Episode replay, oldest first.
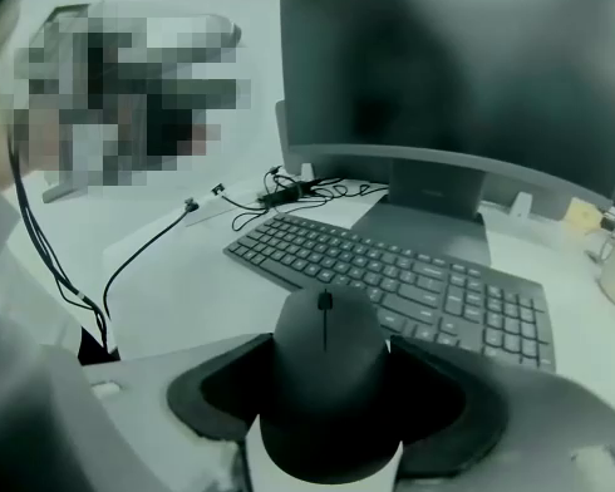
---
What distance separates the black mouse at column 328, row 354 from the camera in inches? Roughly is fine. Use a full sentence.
The distance between the lens and the black mouse at column 328, row 354 is 3 in.
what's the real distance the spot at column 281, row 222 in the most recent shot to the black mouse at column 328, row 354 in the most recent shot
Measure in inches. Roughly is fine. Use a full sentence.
The estimated distance from the black mouse at column 328, row 354 in the most recent shot to the spot at column 281, row 222 in the most recent shot is 10 in.
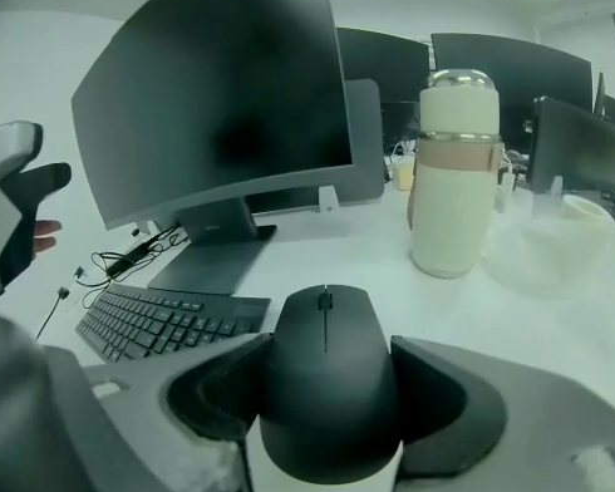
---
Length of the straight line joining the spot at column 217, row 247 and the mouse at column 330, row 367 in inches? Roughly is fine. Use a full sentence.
Going straight from the spot at column 217, row 247 to the mouse at column 330, row 367 covers 13 in.
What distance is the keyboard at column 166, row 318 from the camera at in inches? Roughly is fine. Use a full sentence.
The estimated depth of the keyboard at column 166, row 318 from the camera is 8 in.
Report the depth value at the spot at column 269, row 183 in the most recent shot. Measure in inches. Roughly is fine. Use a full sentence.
From where the picture was taken, the spot at column 269, row 183 in the most recent shot is about 8 in away.
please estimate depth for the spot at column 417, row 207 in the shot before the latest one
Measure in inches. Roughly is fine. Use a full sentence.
The distance from the camera to the spot at column 417, row 207 in the shot before the latest one comes out to 13 in.
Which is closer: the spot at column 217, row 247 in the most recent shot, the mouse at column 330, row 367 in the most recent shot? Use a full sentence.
Depth-wise, of the spot at column 217, row 247 in the most recent shot and the mouse at column 330, row 367 in the most recent shot, the nearer is the mouse at column 330, row 367 in the most recent shot.
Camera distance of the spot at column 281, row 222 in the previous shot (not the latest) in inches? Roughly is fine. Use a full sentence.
The range from the camera to the spot at column 281, row 222 in the previous shot (not the latest) is 13 in.
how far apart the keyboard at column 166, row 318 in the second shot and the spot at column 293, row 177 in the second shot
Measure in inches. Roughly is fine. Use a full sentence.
The keyboard at column 166, row 318 in the second shot and the spot at column 293, row 177 in the second shot are 9 in apart.
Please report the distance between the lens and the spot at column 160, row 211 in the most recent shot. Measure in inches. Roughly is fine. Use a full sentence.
The spot at column 160, row 211 in the most recent shot lies at roughly 10 in from the camera.
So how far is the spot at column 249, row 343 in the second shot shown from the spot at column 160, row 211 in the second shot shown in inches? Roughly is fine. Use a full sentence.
Taking depth into account, the spot at column 249, row 343 in the second shot shown and the spot at column 160, row 211 in the second shot shown are 11 in apart.
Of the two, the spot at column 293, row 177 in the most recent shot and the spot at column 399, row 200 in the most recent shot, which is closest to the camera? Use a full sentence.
The nearer to the camera, of the spot at column 293, row 177 in the most recent shot and the spot at column 399, row 200 in the most recent shot, is the spot at column 293, row 177 in the most recent shot.
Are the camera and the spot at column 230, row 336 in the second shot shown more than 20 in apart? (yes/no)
No.
